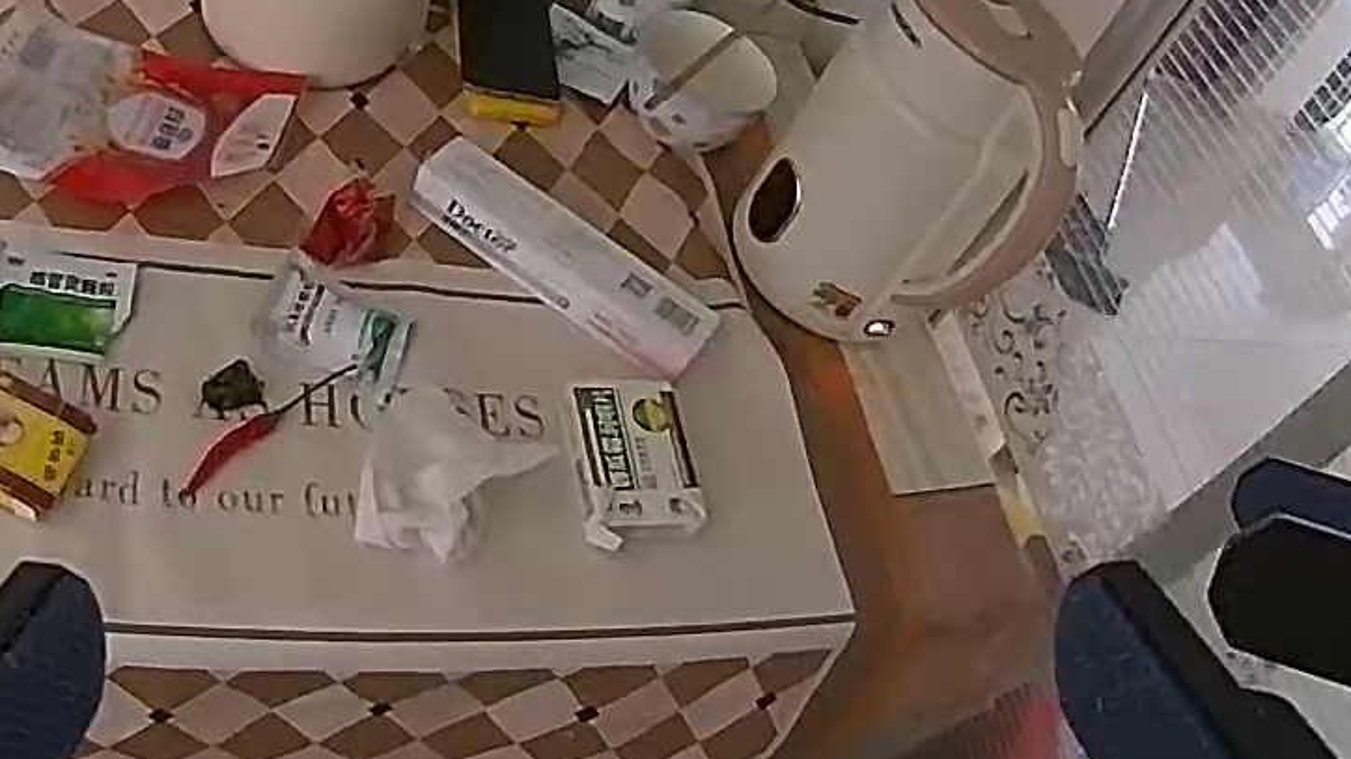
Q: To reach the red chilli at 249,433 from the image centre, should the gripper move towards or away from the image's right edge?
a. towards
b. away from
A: b
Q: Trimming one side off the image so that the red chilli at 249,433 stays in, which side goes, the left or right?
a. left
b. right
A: b
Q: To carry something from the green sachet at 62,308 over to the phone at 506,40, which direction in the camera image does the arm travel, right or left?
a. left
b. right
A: b
